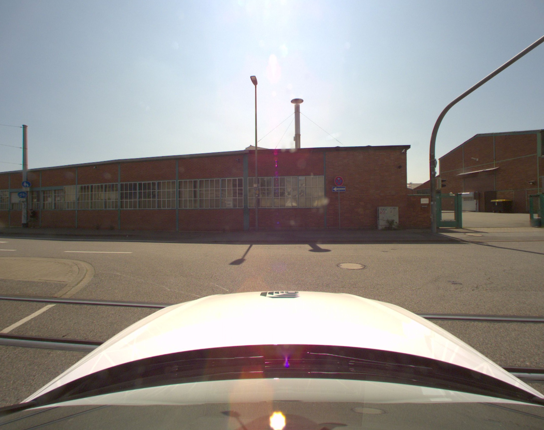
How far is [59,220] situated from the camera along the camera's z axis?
20.5 m

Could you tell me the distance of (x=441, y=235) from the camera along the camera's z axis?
38.4 feet

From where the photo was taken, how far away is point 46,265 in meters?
6.87

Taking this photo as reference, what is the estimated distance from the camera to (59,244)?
12.3 metres

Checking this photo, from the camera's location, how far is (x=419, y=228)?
13945 mm

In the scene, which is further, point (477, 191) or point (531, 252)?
point (477, 191)

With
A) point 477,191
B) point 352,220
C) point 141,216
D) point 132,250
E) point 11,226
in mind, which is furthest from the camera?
point 477,191

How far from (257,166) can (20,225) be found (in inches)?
963

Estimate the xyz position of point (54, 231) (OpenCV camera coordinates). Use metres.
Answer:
(-16.98, 1.21, 18.77)

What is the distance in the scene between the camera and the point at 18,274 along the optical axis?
5.96 m

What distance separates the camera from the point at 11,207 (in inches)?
922

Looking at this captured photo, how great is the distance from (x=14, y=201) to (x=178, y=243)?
23.6 metres

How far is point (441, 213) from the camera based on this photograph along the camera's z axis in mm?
14067

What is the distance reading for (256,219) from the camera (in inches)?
589

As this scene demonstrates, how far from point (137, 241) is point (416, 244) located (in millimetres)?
13770

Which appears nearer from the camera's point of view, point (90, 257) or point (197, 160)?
point (90, 257)

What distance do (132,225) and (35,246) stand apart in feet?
20.1

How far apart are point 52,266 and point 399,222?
15861mm

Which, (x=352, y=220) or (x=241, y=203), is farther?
(x=241, y=203)

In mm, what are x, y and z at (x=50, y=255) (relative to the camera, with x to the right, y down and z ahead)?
(-7913, 1424, 8630)

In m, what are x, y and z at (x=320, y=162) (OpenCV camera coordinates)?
(3.09, -3.31, 14.61)

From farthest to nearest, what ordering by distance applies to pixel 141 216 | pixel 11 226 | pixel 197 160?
pixel 11 226, pixel 141 216, pixel 197 160

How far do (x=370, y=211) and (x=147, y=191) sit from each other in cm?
1563
